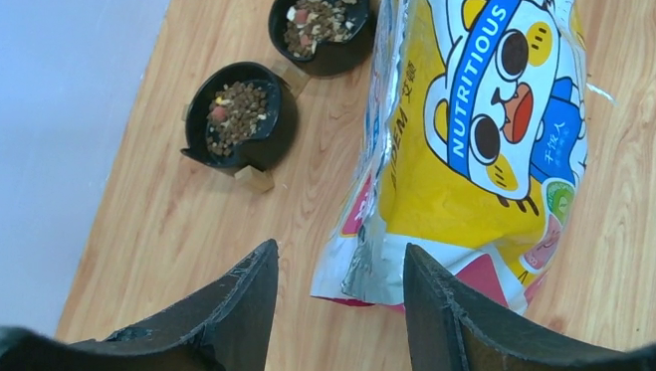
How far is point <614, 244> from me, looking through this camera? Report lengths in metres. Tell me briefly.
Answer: The estimated depth of point <614, 244> from the camera is 0.340 metres.
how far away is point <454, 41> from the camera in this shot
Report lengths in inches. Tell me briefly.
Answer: Point <454, 41> is at a depth of 8.1 inches.
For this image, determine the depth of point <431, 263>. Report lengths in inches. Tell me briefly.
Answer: In this image, the depth of point <431, 263> is roughly 5.0 inches.
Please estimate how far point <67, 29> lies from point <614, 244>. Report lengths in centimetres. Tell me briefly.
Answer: The straight-line distance between point <67, 29> and point <614, 244> is 65.0 centimetres.
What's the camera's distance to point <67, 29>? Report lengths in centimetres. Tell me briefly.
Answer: From the lens, point <67, 29> is about 55.6 centimetres away.
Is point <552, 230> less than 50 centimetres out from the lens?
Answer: Yes.
